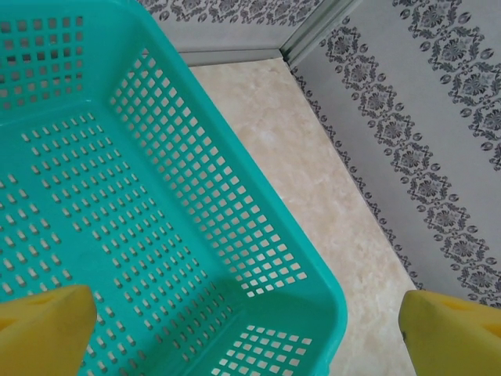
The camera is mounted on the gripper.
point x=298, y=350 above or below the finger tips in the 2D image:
below
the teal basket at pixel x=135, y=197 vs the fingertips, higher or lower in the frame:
higher
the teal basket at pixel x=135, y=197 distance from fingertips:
0.238 m
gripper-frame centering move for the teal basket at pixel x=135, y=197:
left 0.111 m; down 0.068 m
